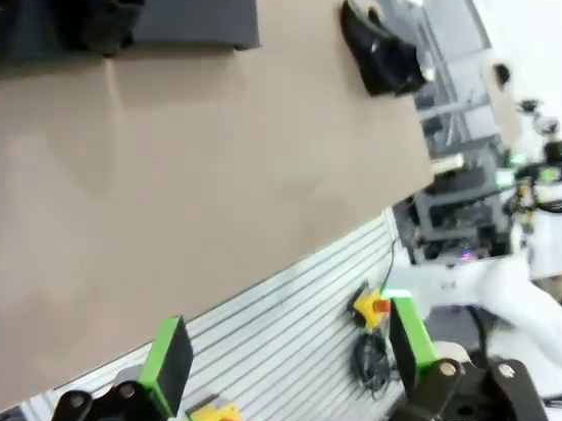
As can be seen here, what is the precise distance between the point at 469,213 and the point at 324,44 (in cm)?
254.0

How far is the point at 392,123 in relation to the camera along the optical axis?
917mm

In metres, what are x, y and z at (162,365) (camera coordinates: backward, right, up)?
(-0.112, -0.040, -0.052)

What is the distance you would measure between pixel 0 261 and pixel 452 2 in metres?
4.168

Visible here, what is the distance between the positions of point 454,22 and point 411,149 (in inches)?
127.31

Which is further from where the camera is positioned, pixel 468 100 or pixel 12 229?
pixel 468 100

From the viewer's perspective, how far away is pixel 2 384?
0.917ft

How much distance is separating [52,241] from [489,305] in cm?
87.5

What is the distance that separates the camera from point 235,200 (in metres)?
0.537

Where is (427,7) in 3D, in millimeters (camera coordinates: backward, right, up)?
(-3371, 1582, 2193)

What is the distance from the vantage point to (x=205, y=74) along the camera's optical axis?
0.526 m

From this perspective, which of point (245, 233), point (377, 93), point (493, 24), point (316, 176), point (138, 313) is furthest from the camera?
point (493, 24)

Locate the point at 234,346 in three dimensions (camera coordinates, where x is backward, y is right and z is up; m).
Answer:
(-0.659, -0.088, -0.254)

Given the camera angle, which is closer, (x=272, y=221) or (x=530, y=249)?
(x=272, y=221)

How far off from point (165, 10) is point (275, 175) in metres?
0.309

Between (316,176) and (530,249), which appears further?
(530,249)

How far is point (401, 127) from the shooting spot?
3.118 feet

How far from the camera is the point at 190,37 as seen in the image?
43.4cm

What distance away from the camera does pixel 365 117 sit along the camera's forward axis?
0.822 meters

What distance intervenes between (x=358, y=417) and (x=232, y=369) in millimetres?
457

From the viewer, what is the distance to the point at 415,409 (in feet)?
0.264

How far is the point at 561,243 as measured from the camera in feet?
7.123

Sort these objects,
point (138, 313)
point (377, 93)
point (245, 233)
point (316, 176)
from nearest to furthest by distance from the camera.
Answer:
point (138, 313), point (245, 233), point (316, 176), point (377, 93)
